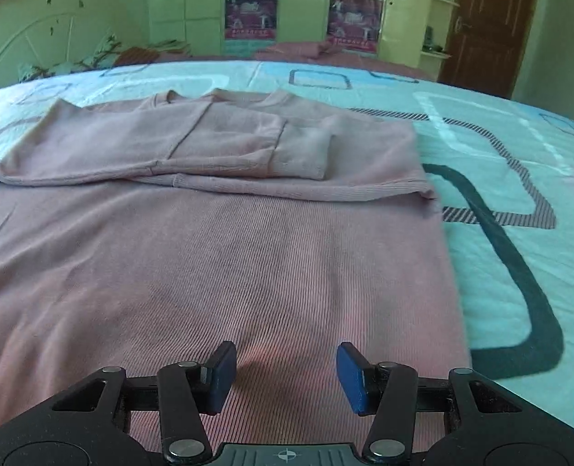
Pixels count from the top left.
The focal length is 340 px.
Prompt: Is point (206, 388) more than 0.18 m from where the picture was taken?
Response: no

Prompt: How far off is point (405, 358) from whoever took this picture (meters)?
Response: Somewhere near 0.164 m.

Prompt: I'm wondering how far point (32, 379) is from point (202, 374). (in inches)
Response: ~4.9 in

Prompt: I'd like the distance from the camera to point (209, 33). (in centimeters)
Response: The depth is 222.4 cm.

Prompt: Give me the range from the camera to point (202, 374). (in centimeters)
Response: It's roughly 9.1 cm from the lens.

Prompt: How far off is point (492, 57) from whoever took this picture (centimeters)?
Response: I'd estimate 248.0 cm.

